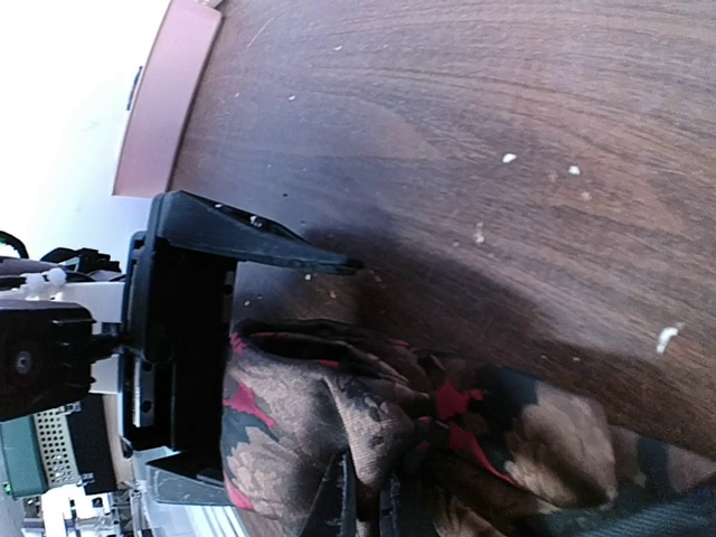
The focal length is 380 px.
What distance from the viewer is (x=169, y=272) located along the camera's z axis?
14.0 cm

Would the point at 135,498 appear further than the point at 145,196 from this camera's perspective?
Yes

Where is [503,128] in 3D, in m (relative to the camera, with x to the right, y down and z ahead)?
(0.043, -0.043, 0.107)

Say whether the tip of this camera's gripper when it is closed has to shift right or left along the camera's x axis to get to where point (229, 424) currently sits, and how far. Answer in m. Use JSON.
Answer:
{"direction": "left", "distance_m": 0.041}

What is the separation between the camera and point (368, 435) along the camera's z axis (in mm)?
76

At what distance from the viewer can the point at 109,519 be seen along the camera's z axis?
2.175m

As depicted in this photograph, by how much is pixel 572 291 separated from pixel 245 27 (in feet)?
1.291

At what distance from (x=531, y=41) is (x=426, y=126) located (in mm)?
50

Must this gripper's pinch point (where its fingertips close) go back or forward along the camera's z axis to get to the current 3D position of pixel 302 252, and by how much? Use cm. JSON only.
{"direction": "forward", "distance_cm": 2.9}

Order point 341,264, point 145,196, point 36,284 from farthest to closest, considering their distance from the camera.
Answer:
point 145,196 > point 36,284 > point 341,264

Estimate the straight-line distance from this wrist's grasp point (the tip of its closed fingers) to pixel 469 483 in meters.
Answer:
0.030

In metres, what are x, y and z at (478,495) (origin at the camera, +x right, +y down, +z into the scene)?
(0.033, 0.066, 0.093)

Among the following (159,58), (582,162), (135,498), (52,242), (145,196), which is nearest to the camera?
(582,162)

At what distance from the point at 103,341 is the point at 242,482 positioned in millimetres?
78

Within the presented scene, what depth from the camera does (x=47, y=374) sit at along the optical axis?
0.298 feet

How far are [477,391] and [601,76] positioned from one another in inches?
3.76

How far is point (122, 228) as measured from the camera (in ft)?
2.143

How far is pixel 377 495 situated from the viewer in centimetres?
7.4

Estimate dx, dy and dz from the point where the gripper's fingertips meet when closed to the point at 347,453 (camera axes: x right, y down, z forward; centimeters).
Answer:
(-0.6, -1.0, -0.9)

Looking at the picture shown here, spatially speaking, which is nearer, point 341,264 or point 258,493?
point 258,493

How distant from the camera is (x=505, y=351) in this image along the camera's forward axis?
0.330 ft

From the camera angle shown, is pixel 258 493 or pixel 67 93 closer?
pixel 258 493

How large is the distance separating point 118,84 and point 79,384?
679 millimetres

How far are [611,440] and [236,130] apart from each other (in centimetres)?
31.4

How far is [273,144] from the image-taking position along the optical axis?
0.747 ft

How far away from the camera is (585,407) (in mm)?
77

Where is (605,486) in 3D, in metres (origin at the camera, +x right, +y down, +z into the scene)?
(0.060, 0.054, 0.069)
